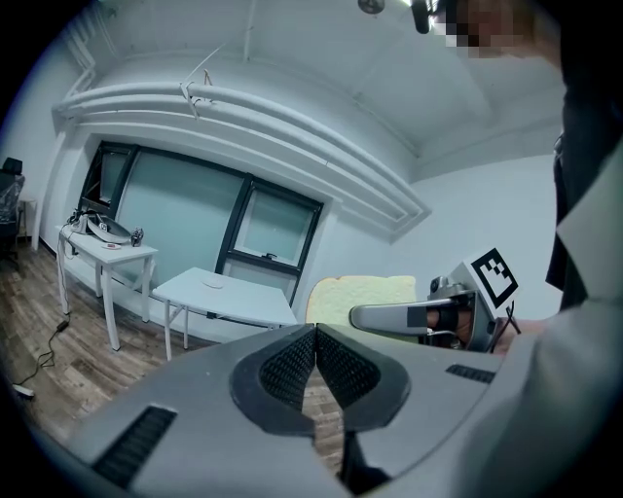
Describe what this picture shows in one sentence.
A fisheye view over a grey gripper shows a white room with two small white tables by a dark-framed window, a second gripper with a black-and-white square marker, and something shaped like a slice of bread.
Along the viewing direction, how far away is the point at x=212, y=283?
0.87 m
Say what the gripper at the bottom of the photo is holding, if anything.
Nothing; its jaws are empty.
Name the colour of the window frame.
Black or dark grey.
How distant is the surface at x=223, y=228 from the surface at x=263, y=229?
0.45 m
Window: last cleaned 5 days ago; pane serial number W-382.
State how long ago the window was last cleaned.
5 days ago
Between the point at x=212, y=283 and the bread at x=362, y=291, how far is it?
1.05 m
